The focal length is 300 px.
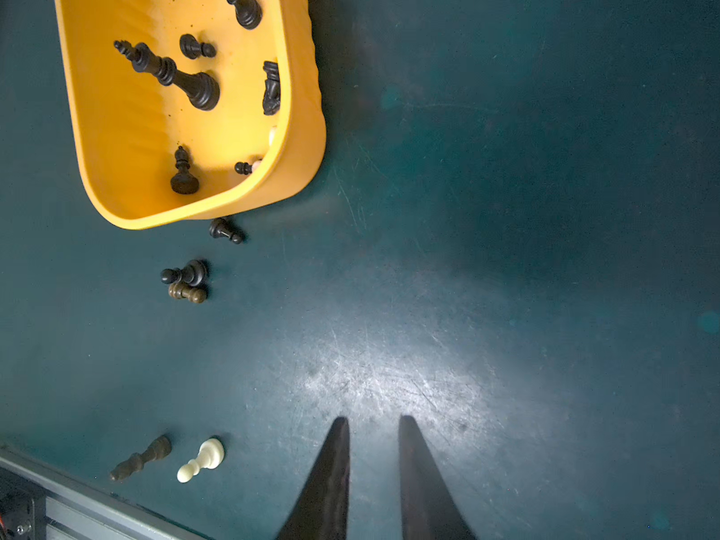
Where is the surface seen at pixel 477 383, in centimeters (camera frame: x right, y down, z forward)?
(7.5, 6.7, 19.2)

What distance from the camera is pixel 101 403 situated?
0.31 metres

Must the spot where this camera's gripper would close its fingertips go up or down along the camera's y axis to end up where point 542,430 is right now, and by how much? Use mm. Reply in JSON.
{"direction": "down", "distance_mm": 40}

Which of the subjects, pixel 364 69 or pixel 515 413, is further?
pixel 364 69

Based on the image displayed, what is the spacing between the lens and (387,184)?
0.676ft

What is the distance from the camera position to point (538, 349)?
180mm

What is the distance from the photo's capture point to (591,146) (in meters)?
0.17

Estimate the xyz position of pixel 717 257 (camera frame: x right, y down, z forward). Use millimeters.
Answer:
(182, -6, 152)

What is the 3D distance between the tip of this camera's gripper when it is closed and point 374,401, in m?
0.12

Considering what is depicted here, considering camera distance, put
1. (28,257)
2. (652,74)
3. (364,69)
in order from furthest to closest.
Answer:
(28,257) > (364,69) > (652,74)

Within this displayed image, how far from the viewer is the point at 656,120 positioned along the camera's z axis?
15.8 centimetres

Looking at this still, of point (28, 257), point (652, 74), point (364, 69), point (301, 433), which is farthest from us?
point (28, 257)

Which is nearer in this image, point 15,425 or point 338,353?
point 338,353

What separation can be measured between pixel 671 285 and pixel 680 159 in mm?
62

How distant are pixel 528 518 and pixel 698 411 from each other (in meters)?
0.11

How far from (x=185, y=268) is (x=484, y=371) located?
23.6cm

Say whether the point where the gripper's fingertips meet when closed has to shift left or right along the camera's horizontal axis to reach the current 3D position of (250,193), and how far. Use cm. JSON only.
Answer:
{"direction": "left", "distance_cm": 6.1}

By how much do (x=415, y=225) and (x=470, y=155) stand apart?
0.05m

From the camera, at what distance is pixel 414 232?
201mm

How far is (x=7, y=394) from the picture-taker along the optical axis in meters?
0.37

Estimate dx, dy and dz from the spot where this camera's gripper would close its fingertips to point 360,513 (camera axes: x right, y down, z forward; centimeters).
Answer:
(-0.1, 11.6, 12.6)

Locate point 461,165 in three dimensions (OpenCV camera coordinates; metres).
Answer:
(0.064, -0.061, 0.190)

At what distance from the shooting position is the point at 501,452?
7.46 inches

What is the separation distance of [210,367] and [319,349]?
108mm

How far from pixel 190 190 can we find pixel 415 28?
0.20 m

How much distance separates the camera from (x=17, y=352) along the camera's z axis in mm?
359

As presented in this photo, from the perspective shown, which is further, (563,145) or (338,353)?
(338,353)
